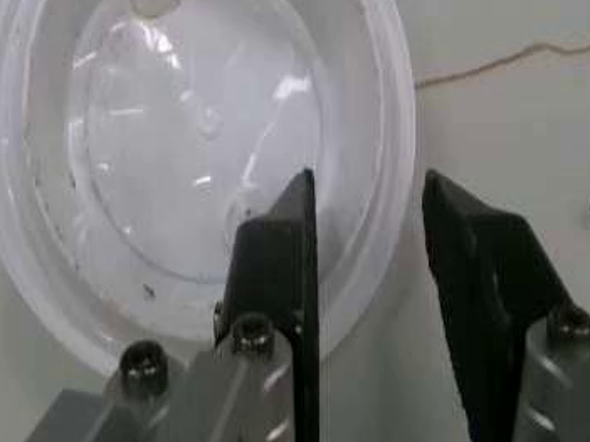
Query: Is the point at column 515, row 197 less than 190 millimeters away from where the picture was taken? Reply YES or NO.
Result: YES.
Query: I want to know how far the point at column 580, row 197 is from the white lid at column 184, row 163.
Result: 110 millimeters.
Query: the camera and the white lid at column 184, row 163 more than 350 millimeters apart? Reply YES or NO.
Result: NO.
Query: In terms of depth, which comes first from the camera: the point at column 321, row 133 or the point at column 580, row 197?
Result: The point at column 580, row 197.
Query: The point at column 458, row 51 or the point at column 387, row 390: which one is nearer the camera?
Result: The point at column 387, row 390.
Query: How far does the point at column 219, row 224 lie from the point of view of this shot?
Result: 158 millimeters.
